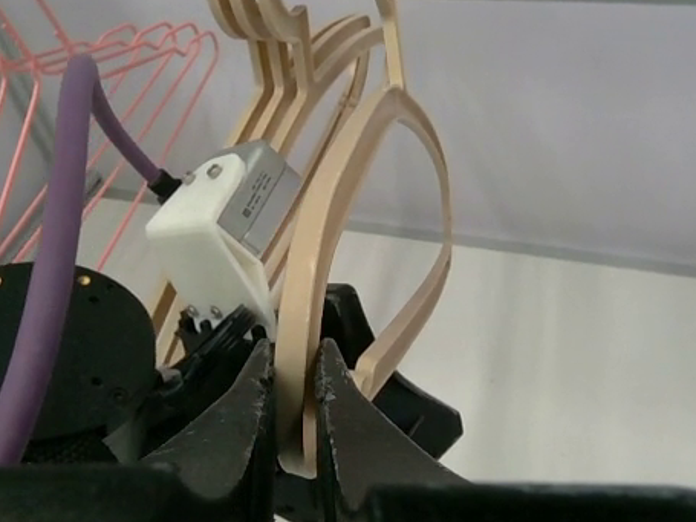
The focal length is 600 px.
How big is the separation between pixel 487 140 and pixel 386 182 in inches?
5.96

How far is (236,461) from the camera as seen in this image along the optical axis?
76 millimetres

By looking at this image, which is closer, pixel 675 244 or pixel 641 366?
pixel 641 366

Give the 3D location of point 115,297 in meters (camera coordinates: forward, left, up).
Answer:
(0.159, 0.063, -0.010)

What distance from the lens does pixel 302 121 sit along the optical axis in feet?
1.24

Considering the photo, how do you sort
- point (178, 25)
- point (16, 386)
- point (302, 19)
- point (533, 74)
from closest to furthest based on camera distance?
point (16, 386) → point (302, 19) → point (533, 74) → point (178, 25)

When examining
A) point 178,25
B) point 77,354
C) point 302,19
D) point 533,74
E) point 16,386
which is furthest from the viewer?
point 178,25

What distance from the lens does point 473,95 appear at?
2.296 ft

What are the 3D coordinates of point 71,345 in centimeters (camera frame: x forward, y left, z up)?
(14.4, 6.9, -2.1)

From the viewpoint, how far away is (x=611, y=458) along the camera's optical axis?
2.016 ft

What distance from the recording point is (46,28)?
0.78 m

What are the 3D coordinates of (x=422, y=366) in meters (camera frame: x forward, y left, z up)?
(0.706, -0.087, -0.124)

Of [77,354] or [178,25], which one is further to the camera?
[178,25]

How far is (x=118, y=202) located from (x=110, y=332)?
2.877 feet

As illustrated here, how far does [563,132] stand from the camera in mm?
703

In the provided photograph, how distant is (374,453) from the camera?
8.1cm

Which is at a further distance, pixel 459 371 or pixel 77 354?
pixel 459 371

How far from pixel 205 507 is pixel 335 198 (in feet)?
0.36

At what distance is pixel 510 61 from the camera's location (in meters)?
0.66

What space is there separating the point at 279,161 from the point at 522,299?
584mm

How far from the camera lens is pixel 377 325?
2.466 ft

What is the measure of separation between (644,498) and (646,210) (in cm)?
80.1

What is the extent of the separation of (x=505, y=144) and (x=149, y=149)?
522mm
